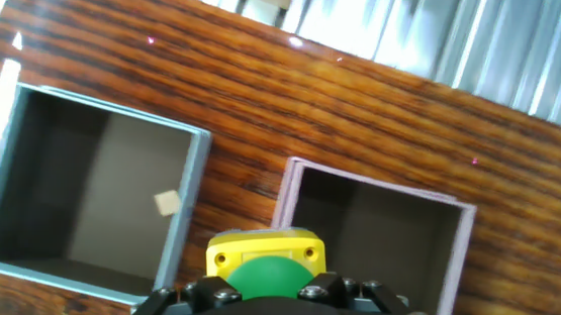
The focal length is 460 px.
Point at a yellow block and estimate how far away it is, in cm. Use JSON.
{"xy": [236, 247], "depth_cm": 17.7}
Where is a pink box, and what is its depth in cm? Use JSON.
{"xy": [392, 228], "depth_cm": 42.8}
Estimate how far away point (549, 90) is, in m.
0.445
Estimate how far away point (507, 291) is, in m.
0.436
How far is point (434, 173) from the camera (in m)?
0.438
